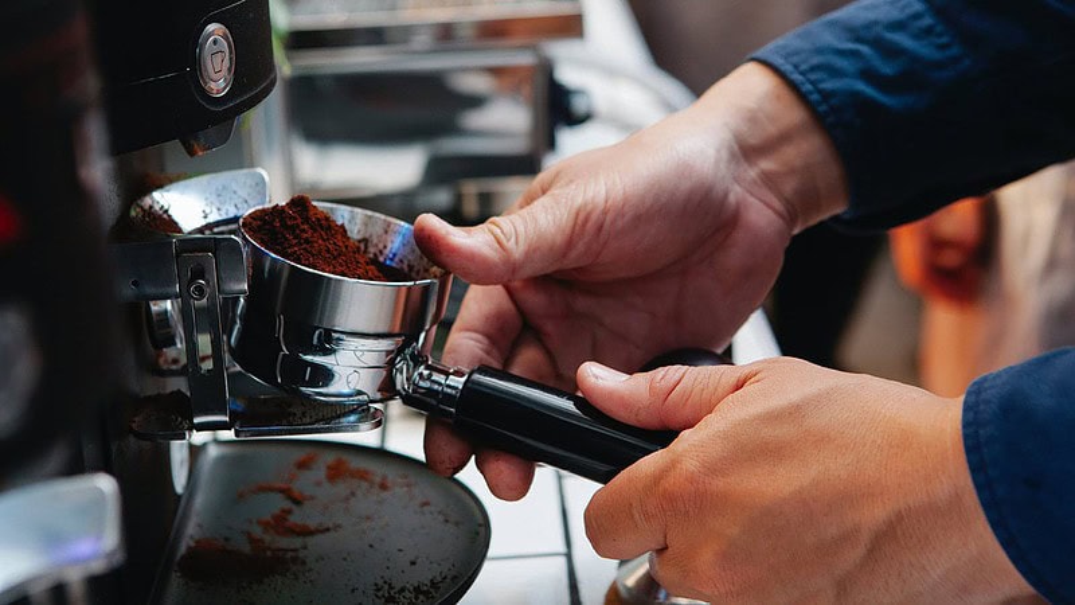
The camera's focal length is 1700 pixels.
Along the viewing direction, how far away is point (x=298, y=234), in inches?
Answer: Estimated at 21.6 inches.
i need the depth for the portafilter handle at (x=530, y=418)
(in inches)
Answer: Maybe 22.5 inches.
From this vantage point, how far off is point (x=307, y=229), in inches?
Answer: Roughly 21.7 inches.
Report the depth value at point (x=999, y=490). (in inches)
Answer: Roughly 20.0 inches.
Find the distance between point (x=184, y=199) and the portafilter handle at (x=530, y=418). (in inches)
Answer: Just about 5.5 inches.
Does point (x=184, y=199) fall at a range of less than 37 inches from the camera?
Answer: yes
